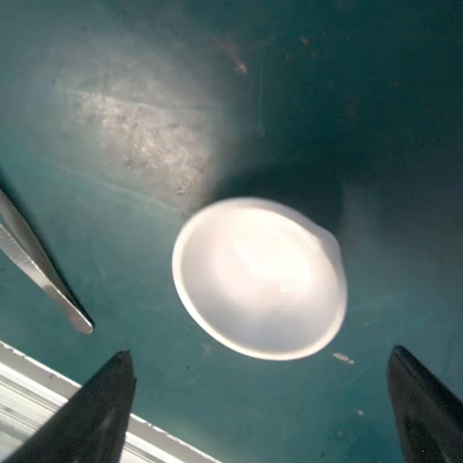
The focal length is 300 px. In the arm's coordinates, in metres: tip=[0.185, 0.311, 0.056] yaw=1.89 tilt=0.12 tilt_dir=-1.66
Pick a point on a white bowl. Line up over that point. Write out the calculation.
White bowl: pixel (258, 278)
Spot straight below the gripper: (260, 281)
Gap right in the image ≈ -0.001 m
Gap up in the image ≈ 0.000 m
Image right, in the arm's axes = (cos(yaw), sin(yaw)) = (cos(1.89), sin(1.89)) = (-0.314, 0.949)
Image up, in the arm's axes = (-sin(yaw), cos(yaw)) = (-0.949, -0.314)
Move = gap right × image right + gap up × image up = -0.001 × (-0.314, 0.949) + 0.000 × (-0.949, -0.314) = (0.000, -0.001) m
Goal = tip + move = (0.185, 0.311) + (0.000, -0.001) = (0.185, 0.310) m
Length of the move = √(0.000² + (-0.001)²) = 0.001 m
Lined up to begin with (within 0.02 m)? 0.001 < 0.02, so yes
